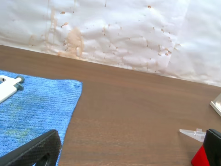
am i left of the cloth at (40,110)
Nope.
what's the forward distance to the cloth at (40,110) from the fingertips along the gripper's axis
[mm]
174 mm.
